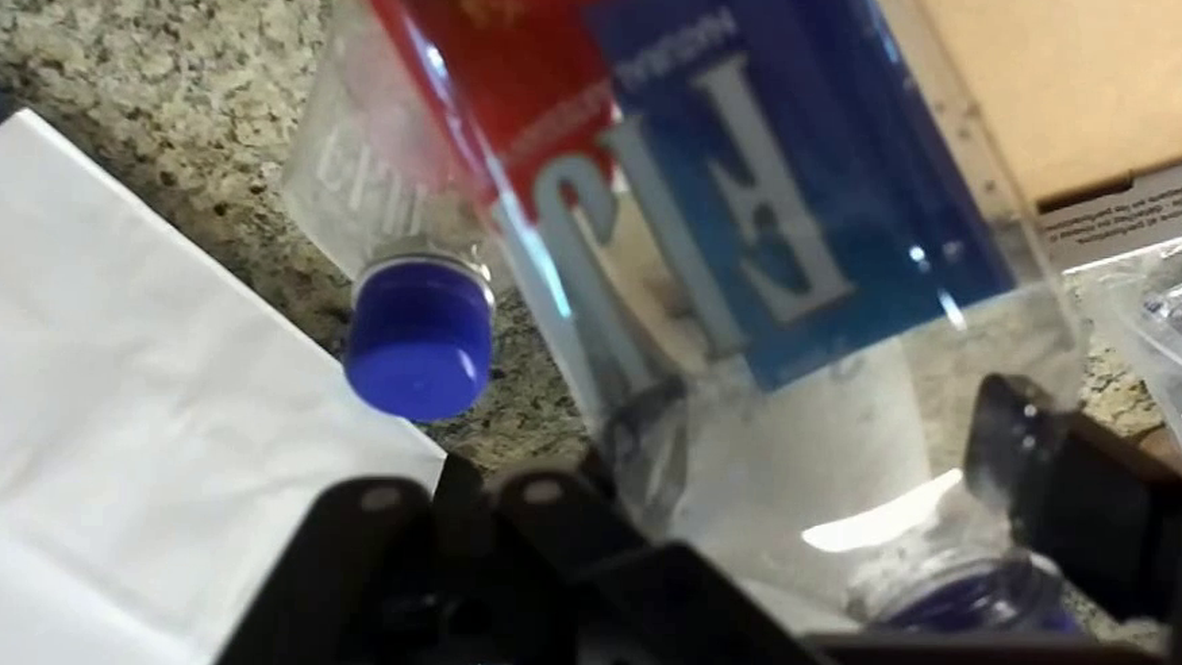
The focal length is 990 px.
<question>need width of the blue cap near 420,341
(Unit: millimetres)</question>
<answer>30 mm</answer>
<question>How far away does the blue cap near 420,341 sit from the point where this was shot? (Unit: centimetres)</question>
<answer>20.8 cm</answer>
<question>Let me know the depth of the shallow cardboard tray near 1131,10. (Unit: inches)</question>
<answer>14.9 in</answer>
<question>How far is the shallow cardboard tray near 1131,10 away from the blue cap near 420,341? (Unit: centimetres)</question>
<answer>31.4 cm</answer>
